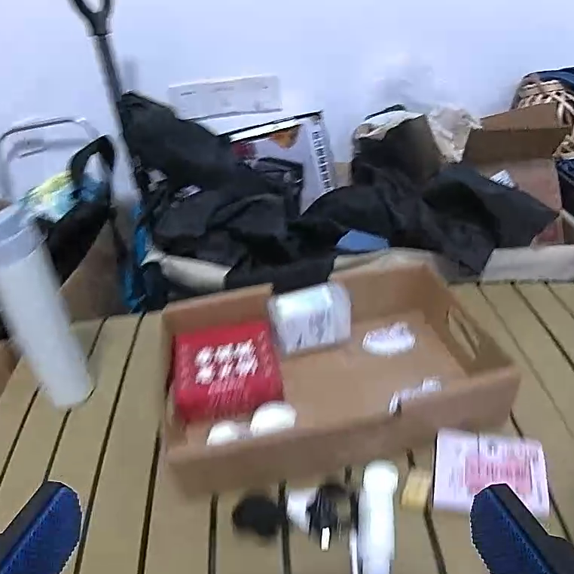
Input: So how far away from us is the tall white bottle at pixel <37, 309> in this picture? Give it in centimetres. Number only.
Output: 41.7
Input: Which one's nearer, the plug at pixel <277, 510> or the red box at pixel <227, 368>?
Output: plug
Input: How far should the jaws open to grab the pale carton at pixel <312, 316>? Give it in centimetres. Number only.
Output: 8.6
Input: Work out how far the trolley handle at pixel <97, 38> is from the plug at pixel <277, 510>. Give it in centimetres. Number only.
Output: 78.9
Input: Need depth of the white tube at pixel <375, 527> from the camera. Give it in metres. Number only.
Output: 0.325
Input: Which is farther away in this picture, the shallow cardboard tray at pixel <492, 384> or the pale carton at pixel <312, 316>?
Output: pale carton
